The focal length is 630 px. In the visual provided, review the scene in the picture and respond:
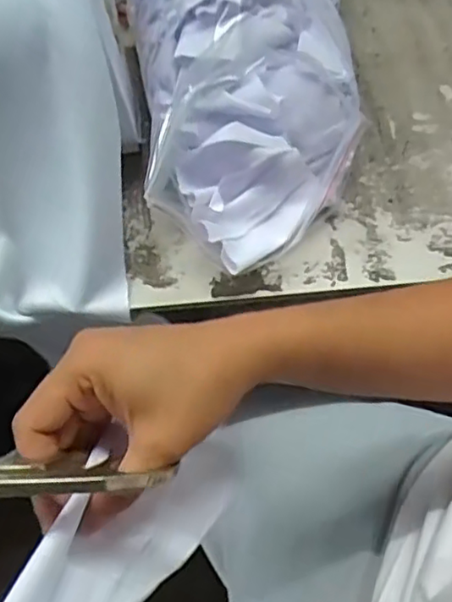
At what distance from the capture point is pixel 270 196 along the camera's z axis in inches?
19.16

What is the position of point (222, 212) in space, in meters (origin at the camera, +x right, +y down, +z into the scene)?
(-0.003, -0.067, 0.478)

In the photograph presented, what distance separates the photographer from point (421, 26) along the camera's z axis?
0.623 metres

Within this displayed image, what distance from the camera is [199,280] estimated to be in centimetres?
48.9

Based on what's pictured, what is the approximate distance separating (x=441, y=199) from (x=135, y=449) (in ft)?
1.126

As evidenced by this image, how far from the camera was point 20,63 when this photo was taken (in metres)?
0.438

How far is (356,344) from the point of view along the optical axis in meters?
0.357

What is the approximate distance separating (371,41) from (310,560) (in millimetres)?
488

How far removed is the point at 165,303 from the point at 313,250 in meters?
0.123

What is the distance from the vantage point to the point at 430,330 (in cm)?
36.0

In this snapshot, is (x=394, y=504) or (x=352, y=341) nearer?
(x=352, y=341)

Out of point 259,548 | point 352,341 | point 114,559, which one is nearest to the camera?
point 114,559

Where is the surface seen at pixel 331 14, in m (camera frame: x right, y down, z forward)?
(0.092, -0.249, 0.545)

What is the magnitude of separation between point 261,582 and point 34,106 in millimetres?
415

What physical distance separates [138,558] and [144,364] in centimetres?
10.3

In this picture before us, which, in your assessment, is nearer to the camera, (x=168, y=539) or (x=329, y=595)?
(x=168, y=539)

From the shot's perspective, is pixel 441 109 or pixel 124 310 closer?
pixel 124 310

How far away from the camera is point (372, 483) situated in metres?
0.519

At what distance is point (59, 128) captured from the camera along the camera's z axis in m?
0.460

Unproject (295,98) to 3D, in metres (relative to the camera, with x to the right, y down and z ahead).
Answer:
(0.053, -0.154, 0.477)

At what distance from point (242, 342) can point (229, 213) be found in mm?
177

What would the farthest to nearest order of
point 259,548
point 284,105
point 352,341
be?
point 259,548 → point 284,105 → point 352,341

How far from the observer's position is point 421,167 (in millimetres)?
533
